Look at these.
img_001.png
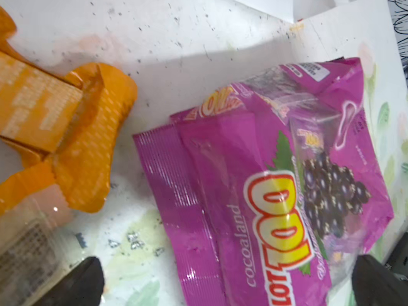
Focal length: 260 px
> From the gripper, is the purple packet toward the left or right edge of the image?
Right.
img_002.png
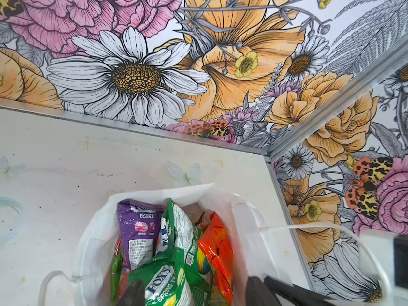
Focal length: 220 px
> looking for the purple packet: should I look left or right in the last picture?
Left.
